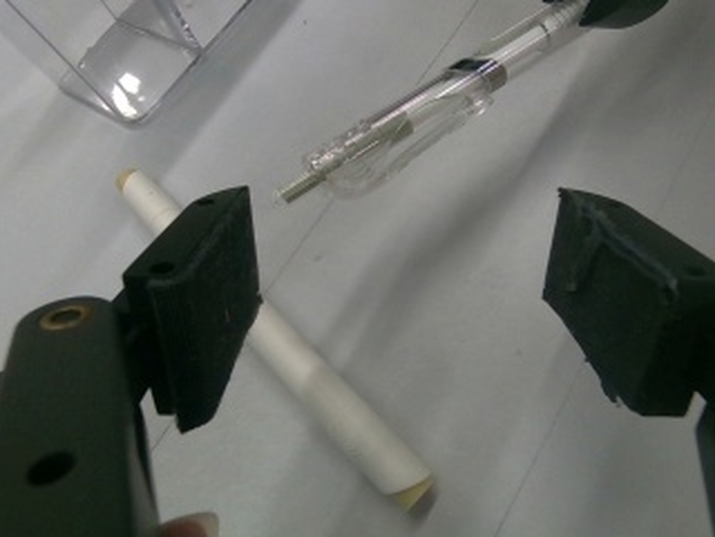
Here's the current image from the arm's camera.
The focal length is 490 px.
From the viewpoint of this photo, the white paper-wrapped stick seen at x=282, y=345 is 138 mm away.
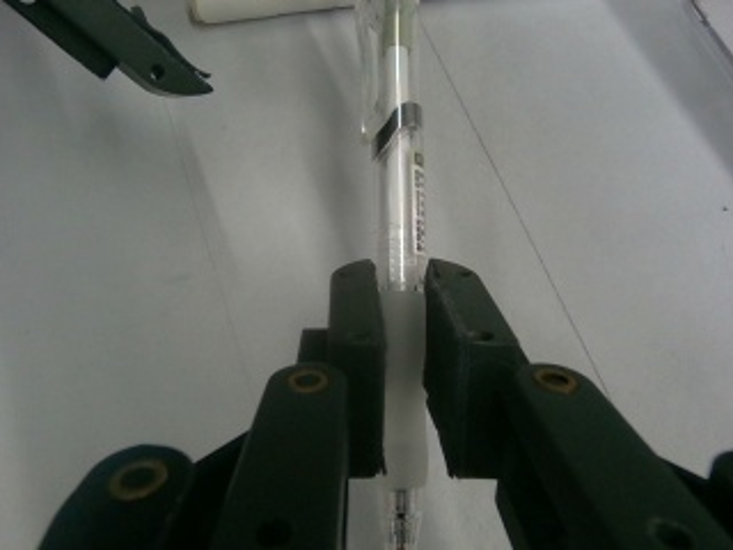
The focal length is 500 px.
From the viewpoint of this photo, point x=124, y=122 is 158 mm away.
